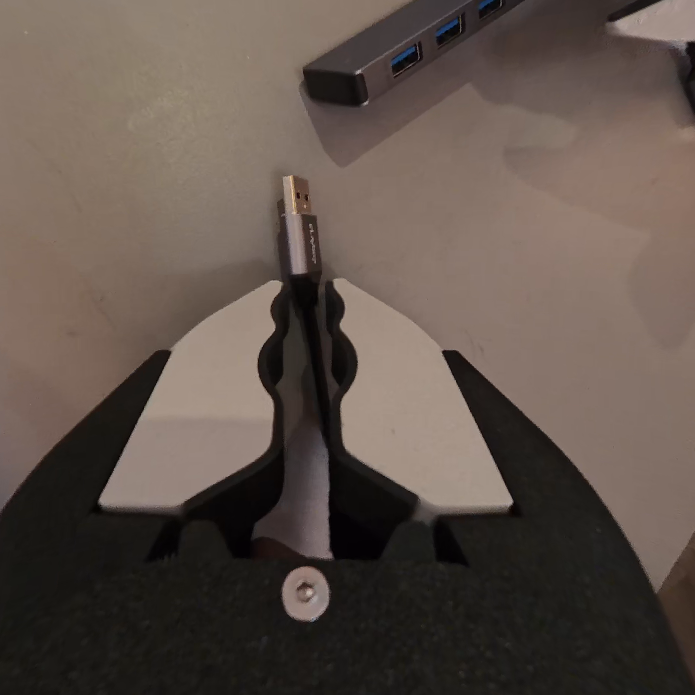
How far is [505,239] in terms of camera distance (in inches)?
6.88

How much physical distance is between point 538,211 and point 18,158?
196 millimetres

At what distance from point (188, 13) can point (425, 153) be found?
98 mm

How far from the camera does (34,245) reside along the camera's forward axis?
0.115 metres

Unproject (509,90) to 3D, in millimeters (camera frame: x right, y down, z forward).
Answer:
(68, -110, 168)

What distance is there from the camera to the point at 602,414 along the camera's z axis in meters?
0.202

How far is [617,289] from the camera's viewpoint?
198 mm

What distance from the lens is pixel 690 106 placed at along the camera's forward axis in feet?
0.664

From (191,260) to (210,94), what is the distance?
58mm

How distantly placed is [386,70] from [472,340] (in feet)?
0.350

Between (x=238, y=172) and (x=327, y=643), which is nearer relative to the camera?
(x=327, y=643)

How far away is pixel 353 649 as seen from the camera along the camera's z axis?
0.048 m

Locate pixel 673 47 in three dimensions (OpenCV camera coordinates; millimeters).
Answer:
(155, -145, 195)

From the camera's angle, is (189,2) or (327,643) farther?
(189,2)

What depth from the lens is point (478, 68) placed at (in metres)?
0.161

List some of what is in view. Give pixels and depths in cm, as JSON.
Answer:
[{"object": "slim grey metal hub", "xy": [439, 27], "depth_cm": 12.2}, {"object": "matte grey counter", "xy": [40, 95], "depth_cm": 11.1}]

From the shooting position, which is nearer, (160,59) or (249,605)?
(249,605)

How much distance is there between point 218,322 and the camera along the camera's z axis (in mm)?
101
